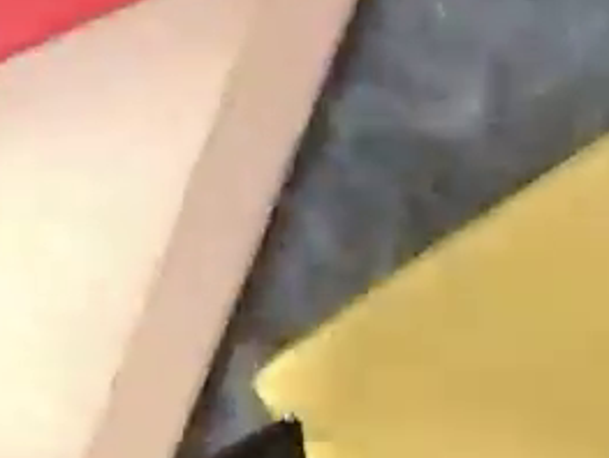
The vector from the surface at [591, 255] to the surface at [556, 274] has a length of 0.5 centimetres.
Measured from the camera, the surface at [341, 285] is 13.6 centimetres away.
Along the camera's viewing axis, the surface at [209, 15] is 12.9 centimetres out.
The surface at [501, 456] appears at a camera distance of 13.2 centimetres.
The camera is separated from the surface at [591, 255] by 12.6 centimetres.
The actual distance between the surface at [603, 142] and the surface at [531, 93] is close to 1.1 centimetres.
